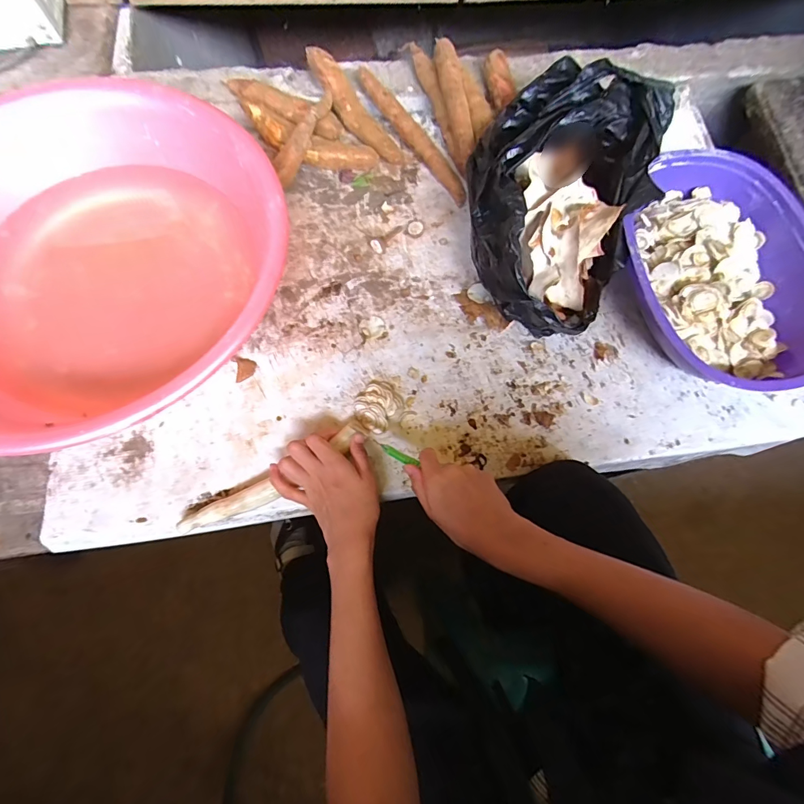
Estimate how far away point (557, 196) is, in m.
0.44
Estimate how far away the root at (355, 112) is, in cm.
56.9
